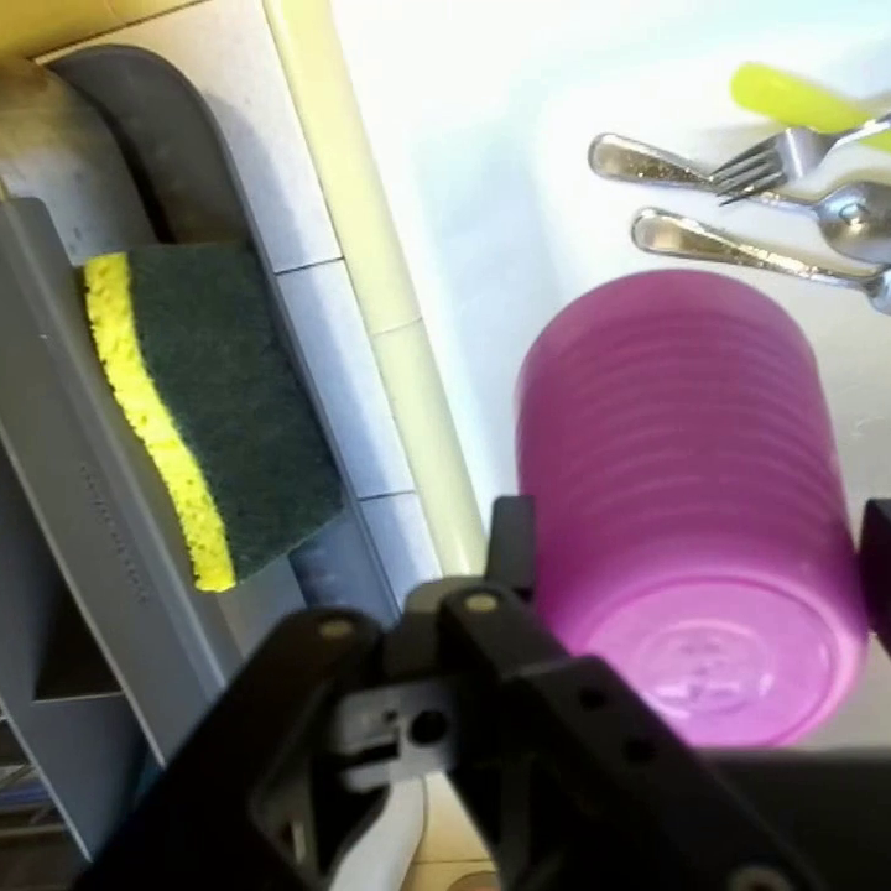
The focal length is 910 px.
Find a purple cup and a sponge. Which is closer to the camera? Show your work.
Purple cup: pixel (699, 585), depth: about 14.4 cm
Sponge: pixel (199, 373), depth: about 30.8 cm
Comparison: 14.4 < 30.8
Closer to the camera: purple cup
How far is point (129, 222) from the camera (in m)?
0.324
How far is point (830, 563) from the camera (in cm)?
15.0
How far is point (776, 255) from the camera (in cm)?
51.3
